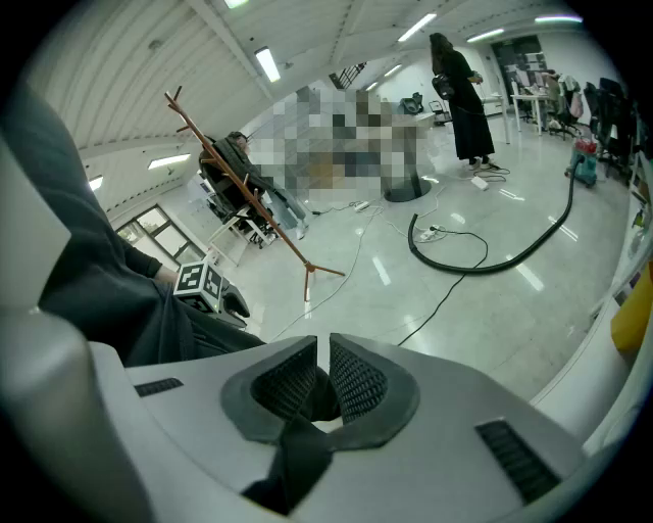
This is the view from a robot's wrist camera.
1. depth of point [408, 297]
The camera is 879 mm from point [408, 297].
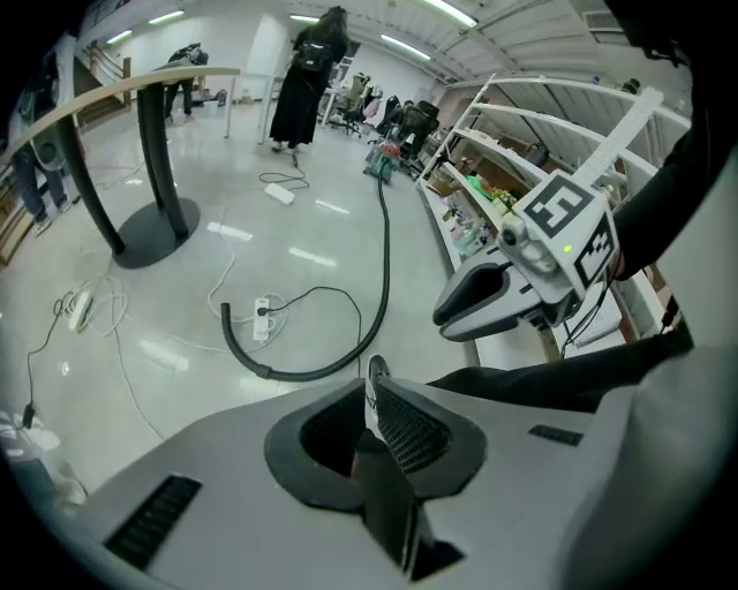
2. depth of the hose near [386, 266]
The camera is 1162 mm from the hose near [386, 266].
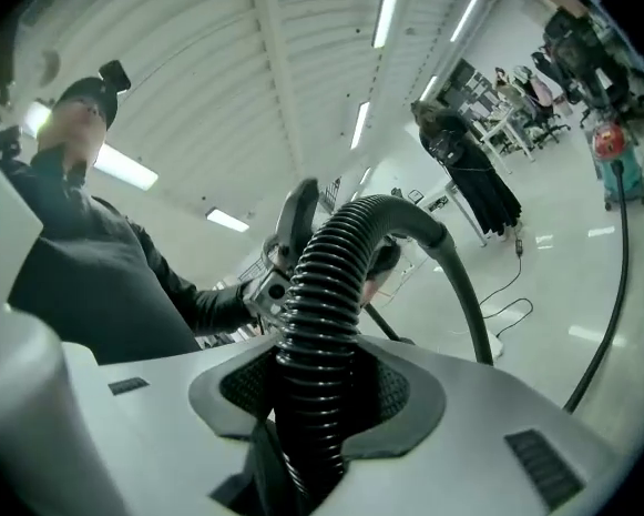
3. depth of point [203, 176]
The camera is 1819 mm from point [203, 176].
